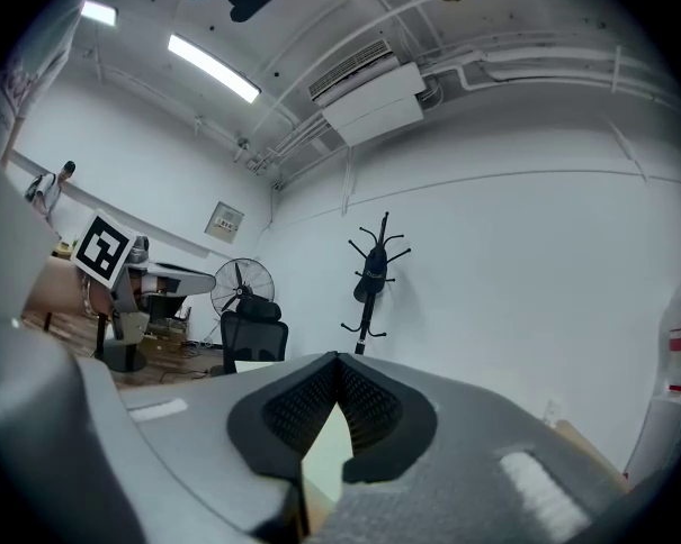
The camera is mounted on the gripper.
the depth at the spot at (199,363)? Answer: 5.1 ft
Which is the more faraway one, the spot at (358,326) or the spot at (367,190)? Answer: the spot at (367,190)
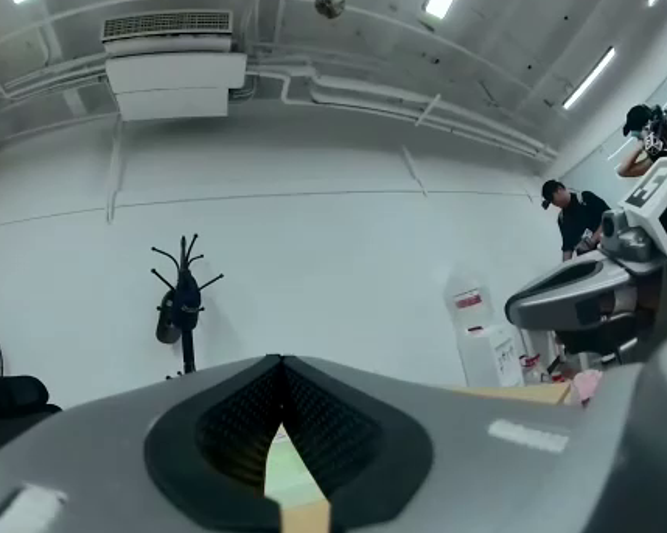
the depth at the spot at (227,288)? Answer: 4.0 ft
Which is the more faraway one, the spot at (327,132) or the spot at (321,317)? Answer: the spot at (327,132)
